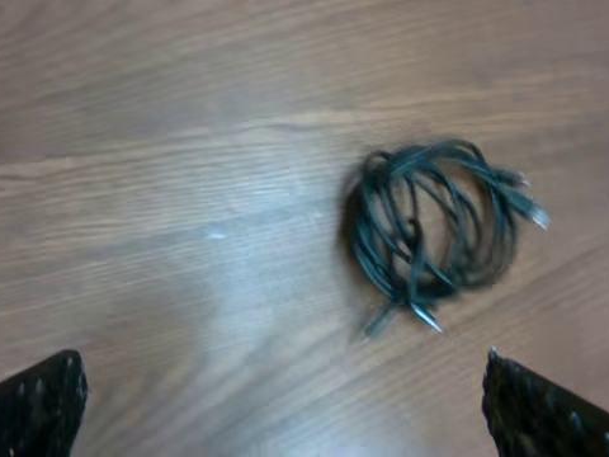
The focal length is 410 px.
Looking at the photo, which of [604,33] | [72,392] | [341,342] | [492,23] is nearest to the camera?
[72,392]

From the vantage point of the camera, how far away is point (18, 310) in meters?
0.259

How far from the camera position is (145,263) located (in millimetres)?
284

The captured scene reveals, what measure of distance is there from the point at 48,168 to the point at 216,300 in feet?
0.485

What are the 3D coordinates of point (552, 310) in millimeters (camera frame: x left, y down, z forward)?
(-213, 70, 359)

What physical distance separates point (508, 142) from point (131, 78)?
0.324 m

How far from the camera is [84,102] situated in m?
0.291

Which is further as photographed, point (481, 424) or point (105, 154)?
point (481, 424)

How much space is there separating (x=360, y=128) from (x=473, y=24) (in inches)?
6.49

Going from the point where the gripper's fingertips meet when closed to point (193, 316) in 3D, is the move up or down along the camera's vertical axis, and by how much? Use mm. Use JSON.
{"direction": "down", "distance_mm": 28}

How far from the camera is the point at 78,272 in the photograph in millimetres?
272

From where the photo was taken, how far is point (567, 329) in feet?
1.178

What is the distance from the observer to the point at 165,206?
0.962 feet

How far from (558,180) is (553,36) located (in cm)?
15.1

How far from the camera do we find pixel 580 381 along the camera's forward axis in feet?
1.159

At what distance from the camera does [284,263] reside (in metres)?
0.308

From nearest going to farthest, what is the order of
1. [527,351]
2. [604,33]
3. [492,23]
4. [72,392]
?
[72,392] → [527,351] → [492,23] → [604,33]

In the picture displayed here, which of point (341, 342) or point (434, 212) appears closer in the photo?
point (341, 342)

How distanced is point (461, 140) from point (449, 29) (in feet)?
0.355

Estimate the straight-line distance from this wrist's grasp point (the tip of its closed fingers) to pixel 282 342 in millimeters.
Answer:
209

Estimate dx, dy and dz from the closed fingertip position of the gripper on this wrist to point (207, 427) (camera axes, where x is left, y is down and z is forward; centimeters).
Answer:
(6.2, 10.1, 18.1)

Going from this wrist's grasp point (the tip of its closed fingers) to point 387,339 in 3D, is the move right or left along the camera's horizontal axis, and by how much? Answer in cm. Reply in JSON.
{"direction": "right", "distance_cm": 6.7}

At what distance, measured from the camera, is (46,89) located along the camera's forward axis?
0.287 metres

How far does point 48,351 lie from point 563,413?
28.7cm

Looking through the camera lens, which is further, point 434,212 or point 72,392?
point 434,212

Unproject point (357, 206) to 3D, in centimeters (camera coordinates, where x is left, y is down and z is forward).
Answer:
(-4.1, -1.8, 32.9)

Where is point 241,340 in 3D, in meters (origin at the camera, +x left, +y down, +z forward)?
(0.045, 0.080, 0.291)
